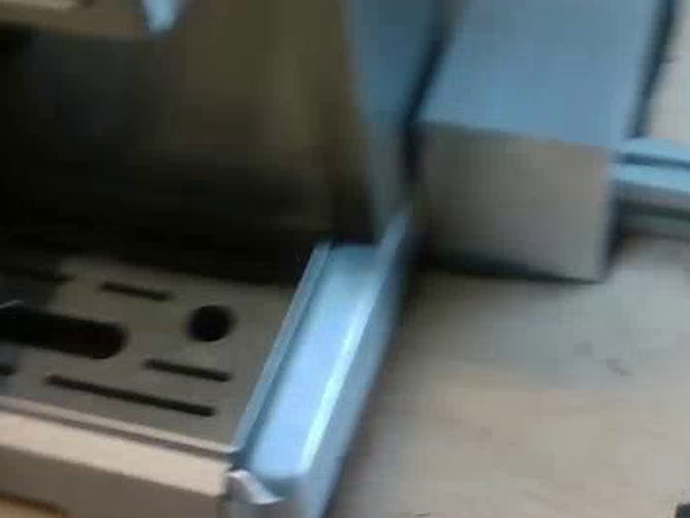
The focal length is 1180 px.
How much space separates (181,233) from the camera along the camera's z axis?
475 mm

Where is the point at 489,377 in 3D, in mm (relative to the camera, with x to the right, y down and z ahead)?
(60, 49, 484)

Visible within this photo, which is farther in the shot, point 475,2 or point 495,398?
point 475,2

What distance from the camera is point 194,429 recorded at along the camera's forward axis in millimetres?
407

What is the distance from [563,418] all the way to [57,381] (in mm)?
196

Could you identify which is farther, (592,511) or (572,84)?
(572,84)

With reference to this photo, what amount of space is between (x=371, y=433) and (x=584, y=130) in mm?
145

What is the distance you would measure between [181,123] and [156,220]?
0.159 feet

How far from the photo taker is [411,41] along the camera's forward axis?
477 millimetres

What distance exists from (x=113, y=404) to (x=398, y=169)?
0.147 m

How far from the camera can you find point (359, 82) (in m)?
0.419

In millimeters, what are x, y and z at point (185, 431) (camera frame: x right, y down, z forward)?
(-55, 60, 408)

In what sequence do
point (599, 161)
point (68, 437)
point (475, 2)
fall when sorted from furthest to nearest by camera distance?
point (475, 2) → point (599, 161) → point (68, 437)

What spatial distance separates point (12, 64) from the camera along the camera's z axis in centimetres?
45.4

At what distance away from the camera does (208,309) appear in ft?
1.470

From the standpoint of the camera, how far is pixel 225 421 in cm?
40.9

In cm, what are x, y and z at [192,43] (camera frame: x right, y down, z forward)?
(-5.3, -7.5, 42.2)

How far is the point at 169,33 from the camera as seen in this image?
1.380 feet

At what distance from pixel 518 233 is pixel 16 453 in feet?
0.730

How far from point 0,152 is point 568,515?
27.1cm

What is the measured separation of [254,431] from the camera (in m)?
0.407

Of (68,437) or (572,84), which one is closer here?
(68,437)

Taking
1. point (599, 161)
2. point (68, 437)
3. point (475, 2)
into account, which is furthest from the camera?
point (475, 2)
